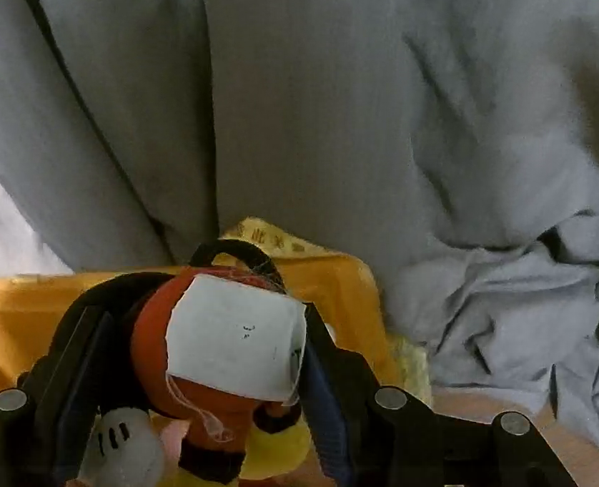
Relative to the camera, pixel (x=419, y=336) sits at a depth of 35.5 centimetres.
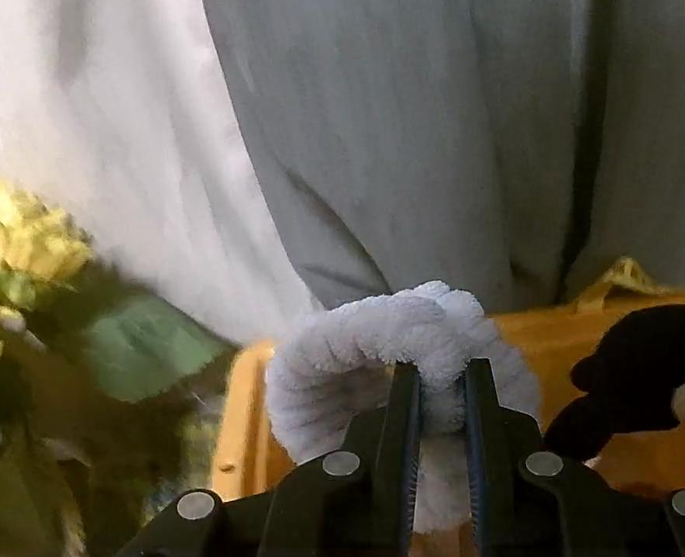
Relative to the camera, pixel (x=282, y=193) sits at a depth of 32.4 centimetres.
